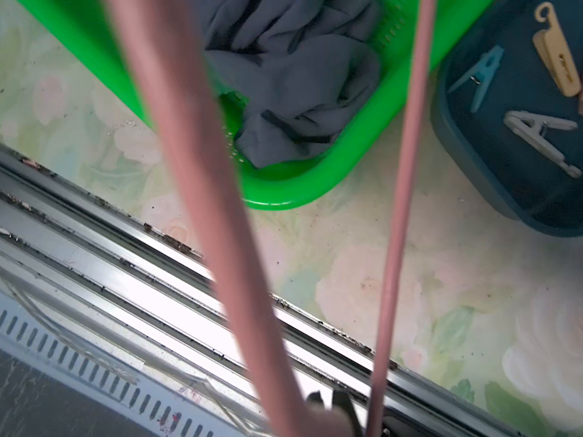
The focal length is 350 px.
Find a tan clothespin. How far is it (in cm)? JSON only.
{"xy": [549, 38], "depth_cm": 28.2}
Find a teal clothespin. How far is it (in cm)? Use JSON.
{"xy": [481, 72], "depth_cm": 30.2}
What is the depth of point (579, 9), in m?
0.306
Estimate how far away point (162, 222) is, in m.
0.328
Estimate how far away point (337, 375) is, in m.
0.314
